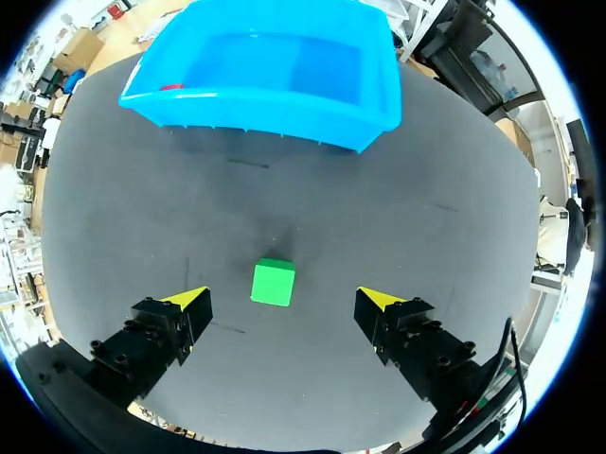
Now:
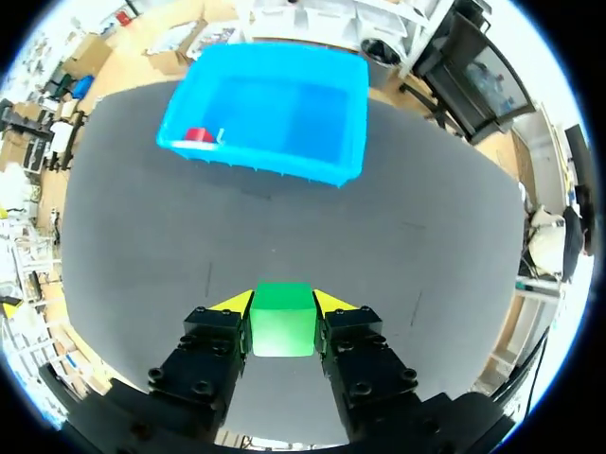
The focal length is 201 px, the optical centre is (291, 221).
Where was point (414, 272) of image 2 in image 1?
[446, 265]
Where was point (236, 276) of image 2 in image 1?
[222, 277]
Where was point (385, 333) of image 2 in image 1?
hidden
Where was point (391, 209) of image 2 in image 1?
[422, 185]
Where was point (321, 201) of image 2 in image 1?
[336, 172]
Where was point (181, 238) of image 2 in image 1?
[152, 228]
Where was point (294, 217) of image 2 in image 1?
[301, 193]
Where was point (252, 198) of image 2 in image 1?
[241, 168]
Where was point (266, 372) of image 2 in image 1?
[267, 390]
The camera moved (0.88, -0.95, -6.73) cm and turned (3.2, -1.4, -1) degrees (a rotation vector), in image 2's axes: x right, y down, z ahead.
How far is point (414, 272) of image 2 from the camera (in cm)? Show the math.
Match in image 1: (446, 265)
Lens distortion: too large to triangulate
Depth by eye ≈ 23.1 cm
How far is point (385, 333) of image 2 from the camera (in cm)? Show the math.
Match in image 1: hidden, so can't triangulate
Depth by eye ≈ 22.8 cm
